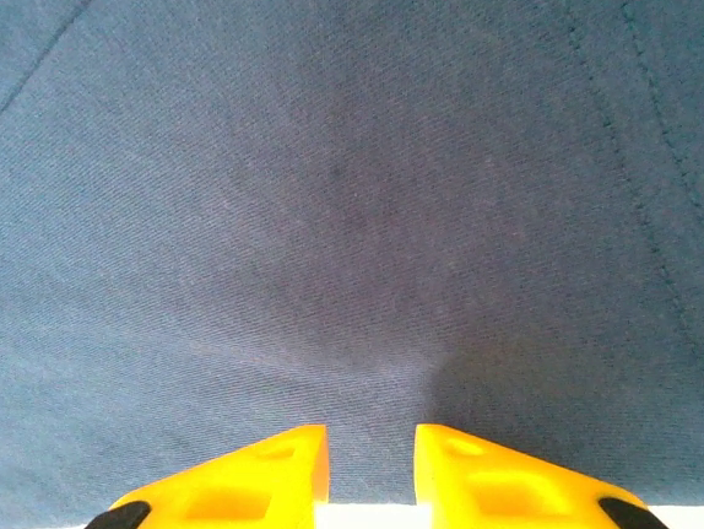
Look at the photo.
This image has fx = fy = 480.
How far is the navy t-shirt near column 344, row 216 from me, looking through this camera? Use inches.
3.8 inches
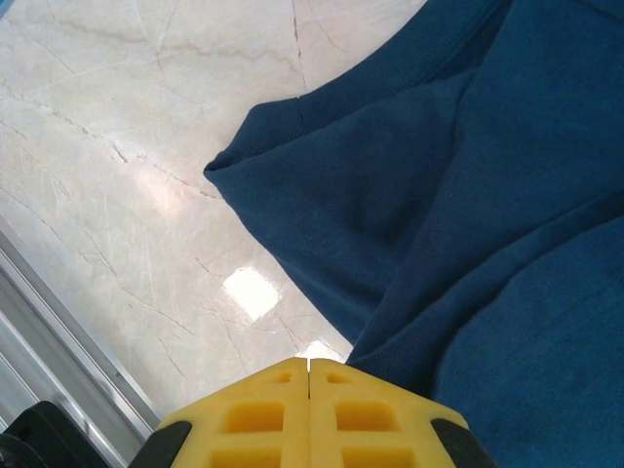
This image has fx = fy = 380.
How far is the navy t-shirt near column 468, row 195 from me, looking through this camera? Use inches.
5.6 inches
